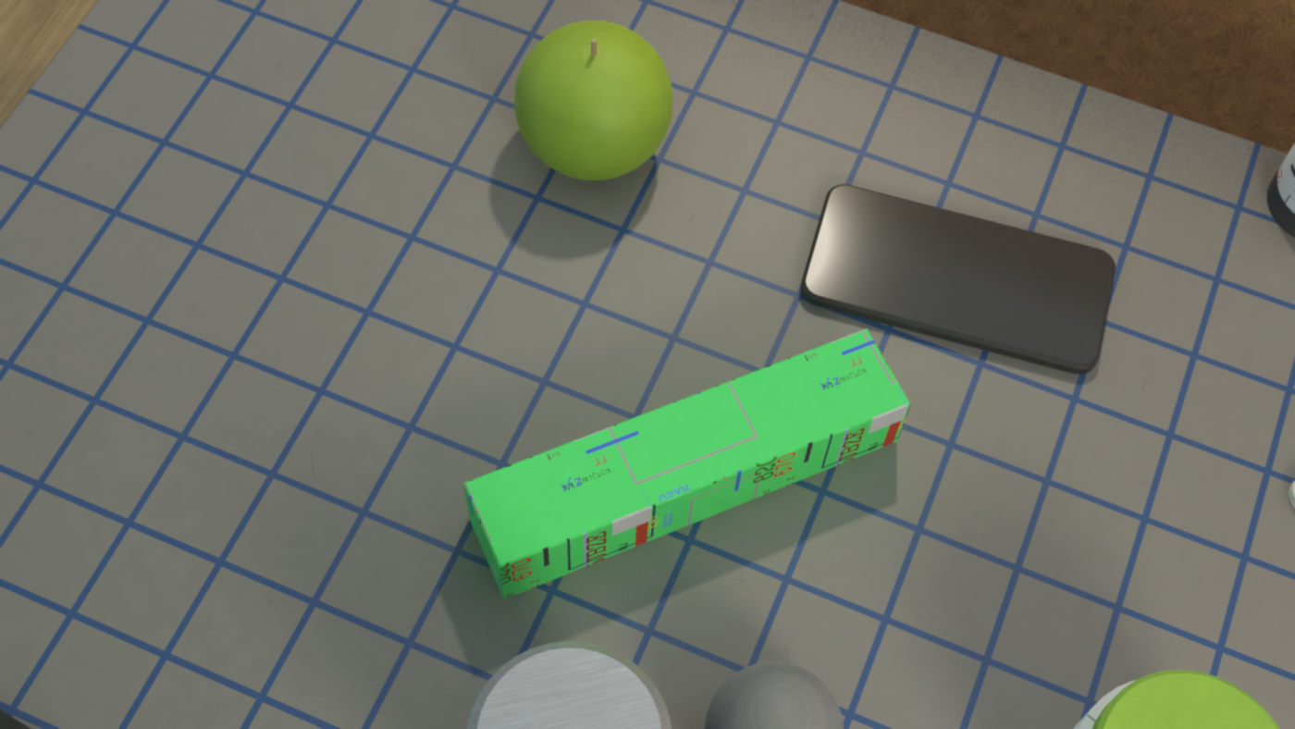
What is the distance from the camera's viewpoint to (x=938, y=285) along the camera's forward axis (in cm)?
80.2

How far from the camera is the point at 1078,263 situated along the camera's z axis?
810 millimetres

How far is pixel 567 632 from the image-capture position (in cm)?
72.1

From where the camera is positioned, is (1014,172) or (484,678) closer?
(484,678)

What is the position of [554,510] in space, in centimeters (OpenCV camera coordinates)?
(-4.0, 6.2, 70.6)

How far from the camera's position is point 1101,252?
2.671ft

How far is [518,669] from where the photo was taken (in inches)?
23.60

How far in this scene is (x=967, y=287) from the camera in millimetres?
802

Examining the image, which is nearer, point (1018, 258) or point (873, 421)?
point (873, 421)

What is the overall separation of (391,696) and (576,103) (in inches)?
11.17

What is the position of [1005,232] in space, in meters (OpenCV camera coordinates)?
(0.177, -0.065, 0.818)

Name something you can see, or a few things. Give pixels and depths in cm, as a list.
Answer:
- phone (960, 278): 80.4 cm

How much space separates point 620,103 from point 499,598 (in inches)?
9.33

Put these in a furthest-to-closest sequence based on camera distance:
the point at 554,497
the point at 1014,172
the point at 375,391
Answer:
the point at 1014,172 → the point at 375,391 → the point at 554,497

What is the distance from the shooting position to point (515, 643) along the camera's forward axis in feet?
2.357

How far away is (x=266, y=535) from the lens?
2.424 ft

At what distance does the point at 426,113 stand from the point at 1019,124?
1.007 feet

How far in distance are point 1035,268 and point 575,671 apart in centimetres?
33.9
